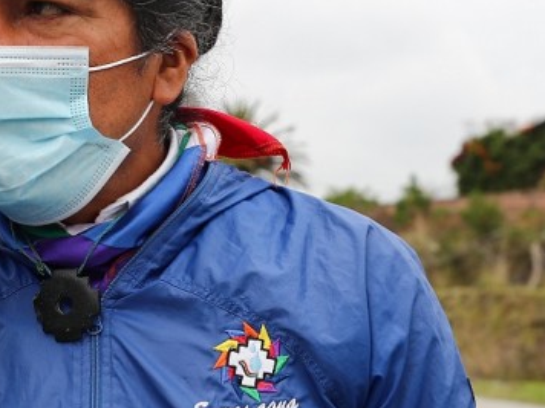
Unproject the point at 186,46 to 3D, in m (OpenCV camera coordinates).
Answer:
(-0.13, -0.23, 1.82)

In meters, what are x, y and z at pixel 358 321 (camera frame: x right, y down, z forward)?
(0.11, 0.15, 1.61)

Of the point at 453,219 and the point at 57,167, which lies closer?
the point at 57,167

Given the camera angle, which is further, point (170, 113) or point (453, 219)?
point (453, 219)

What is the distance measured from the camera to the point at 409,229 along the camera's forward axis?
20953 millimetres

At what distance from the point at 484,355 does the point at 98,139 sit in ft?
49.5

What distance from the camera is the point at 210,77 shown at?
2.04m

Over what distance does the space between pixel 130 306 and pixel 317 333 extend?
0.24 meters

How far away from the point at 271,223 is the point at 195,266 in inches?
5.2

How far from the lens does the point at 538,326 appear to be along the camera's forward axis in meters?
16.0

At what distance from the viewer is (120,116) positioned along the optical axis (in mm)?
1766

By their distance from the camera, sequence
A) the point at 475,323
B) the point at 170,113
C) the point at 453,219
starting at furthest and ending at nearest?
1. the point at 453,219
2. the point at 475,323
3. the point at 170,113

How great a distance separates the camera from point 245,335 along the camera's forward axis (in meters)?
1.61

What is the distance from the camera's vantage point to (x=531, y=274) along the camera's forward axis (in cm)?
1841

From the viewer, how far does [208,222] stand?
1.69 meters

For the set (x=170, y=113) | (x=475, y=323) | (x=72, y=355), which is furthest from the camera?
(x=475, y=323)

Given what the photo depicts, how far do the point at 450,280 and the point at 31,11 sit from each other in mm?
17683

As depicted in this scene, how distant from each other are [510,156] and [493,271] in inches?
487

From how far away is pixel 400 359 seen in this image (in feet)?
5.26

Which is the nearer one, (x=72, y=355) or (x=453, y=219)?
(x=72, y=355)

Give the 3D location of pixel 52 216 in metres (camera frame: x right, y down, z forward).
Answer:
(-0.30, 0.02, 1.71)

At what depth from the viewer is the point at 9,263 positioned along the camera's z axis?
169 cm

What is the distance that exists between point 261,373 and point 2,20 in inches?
23.6
